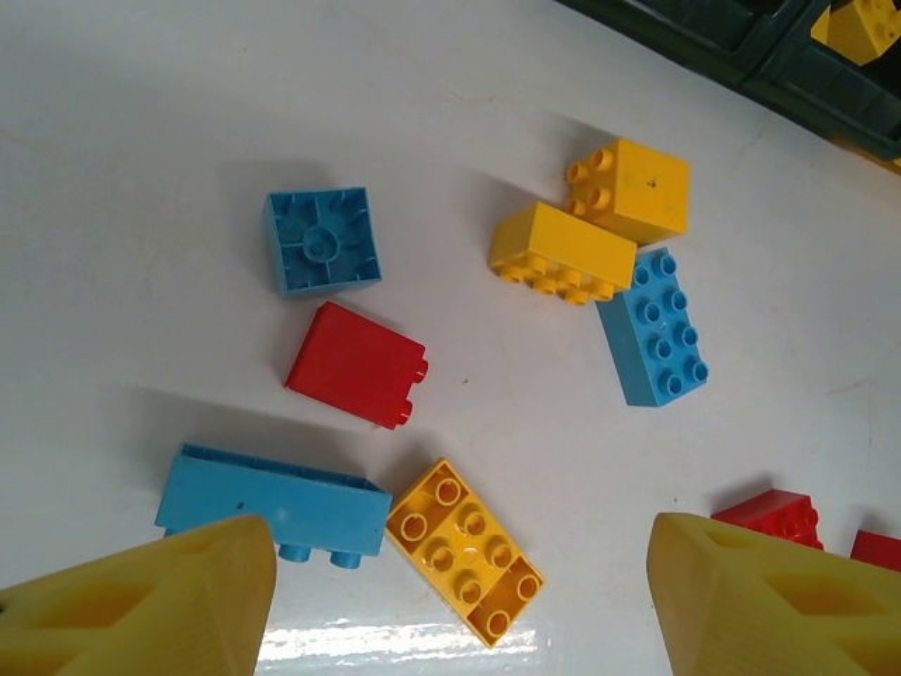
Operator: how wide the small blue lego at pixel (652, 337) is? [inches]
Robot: 1.4
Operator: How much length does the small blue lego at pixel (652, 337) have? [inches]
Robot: 2.2
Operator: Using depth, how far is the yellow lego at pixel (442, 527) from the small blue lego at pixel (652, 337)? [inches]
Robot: 4.7
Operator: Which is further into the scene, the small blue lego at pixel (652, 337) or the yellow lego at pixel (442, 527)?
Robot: small blue lego
